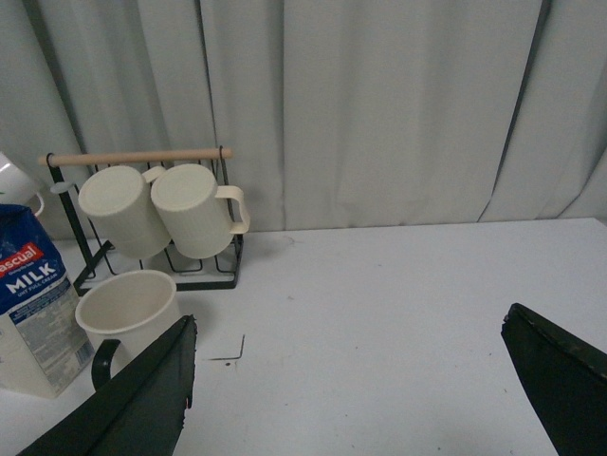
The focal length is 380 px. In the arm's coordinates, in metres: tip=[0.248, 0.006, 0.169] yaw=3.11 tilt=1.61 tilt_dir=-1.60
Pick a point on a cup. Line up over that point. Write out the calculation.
Cup: at (131, 308)
Spot straight below the gripper: below the picture
Gap right in the picture: about -0.210 m
Gap up in the picture: about 0.255 m
Picture right, in the arm's axes = (cos(yaw), sin(yaw)) = (cos(3.11), sin(3.11)) = (-1.000, 0.032)
Picture up, in the arm's axes = (-sin(yaw), cos(yaw)) = (-0.032, -1.000)
Move = gap right * picture right + gap up * picture up = -0.210 * (-1.000, 0.032) + 0.255 * (-0.032, -1.000) = (0.202, -0.262) m
Goal = tip + move = (0.248, 0.006) + (0.202, -0.262) = (0.450, -0.256) m
Length of the move = sqrt(0.202^2 + (-0.262)^2) = 0.331 m
Lined up before the move (within 0.02 m)? 0.331 >= 0.02, so no
